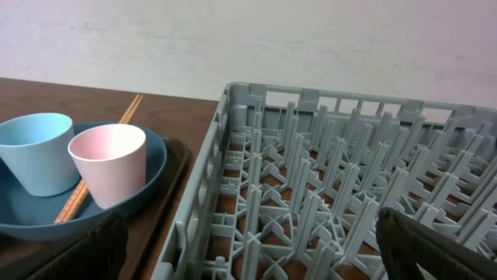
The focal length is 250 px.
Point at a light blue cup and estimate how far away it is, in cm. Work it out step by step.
Pixel: (36, 134)
Opposite edges: (33, 115), (43, 196)
Size in pixels = √((43 − 33)² + (196 − 115)²) = 82 px
Actual size ≈ 9.8 cm
Distance = focal length × actual size / size in pixels = 250 × 9.8 / 82 = 29.9 cm
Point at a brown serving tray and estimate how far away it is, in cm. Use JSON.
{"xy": [16, 248], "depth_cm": 25.3}
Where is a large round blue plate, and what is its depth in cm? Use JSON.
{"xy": [28, 211], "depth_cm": 28.8}
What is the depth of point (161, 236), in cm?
28.4
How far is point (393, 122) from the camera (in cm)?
41.3
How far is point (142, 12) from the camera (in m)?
0.523
